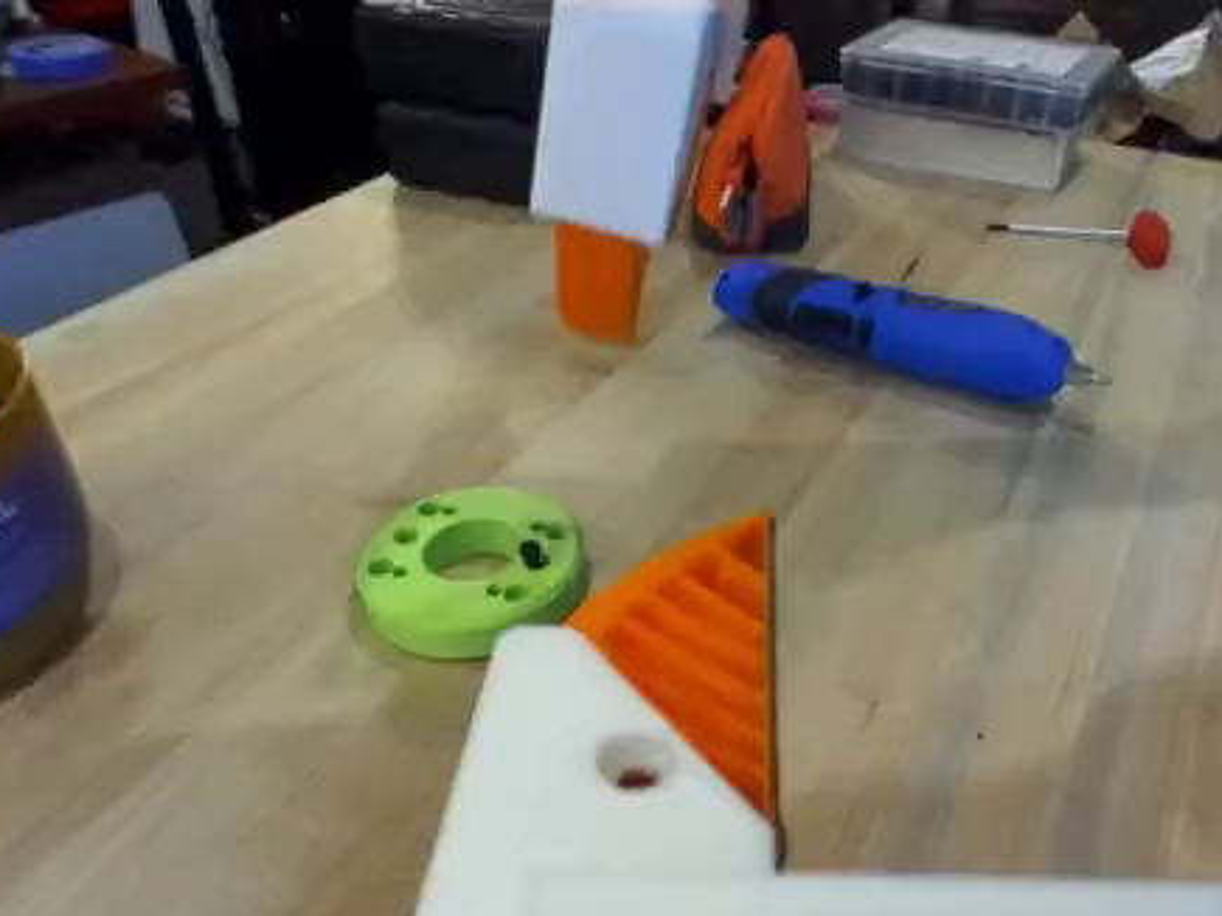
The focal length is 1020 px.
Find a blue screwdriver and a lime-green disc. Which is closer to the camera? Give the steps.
Blue screwdriver: at (964, 347), depth: about 53.0 cm
Lime-green disc: at (473, 566), depth: about 42.8 cm
Depths: 42.8 < 53.0
Closer to the camera: lime-green disc
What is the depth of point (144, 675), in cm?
37.8
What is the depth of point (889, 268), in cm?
68.5
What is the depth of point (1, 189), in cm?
139.0
